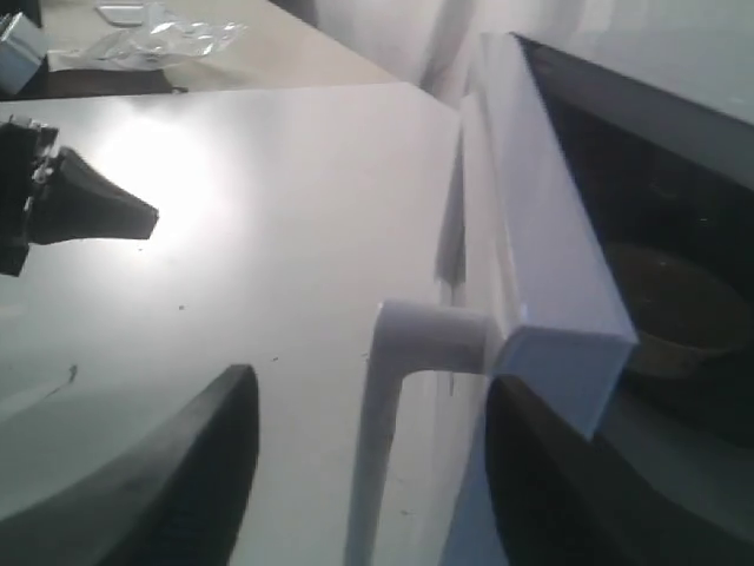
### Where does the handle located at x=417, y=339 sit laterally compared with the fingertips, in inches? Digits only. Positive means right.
+0.5

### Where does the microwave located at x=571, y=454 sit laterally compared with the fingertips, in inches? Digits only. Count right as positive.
+1.1

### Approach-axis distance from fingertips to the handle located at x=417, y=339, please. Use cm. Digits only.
3.8

